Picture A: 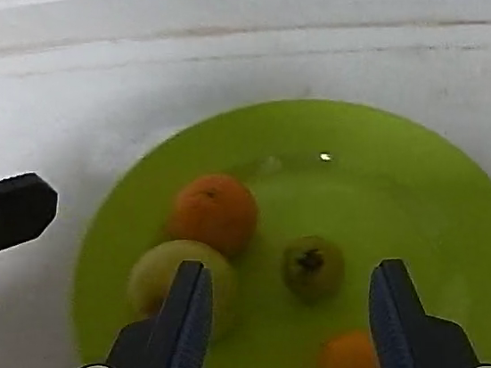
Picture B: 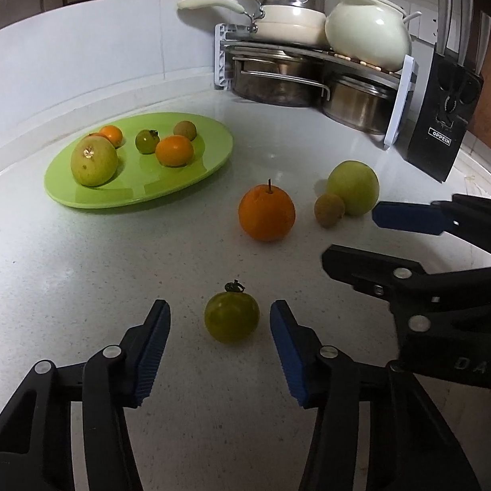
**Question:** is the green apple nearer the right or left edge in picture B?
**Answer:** Right

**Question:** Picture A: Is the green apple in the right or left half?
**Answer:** Left

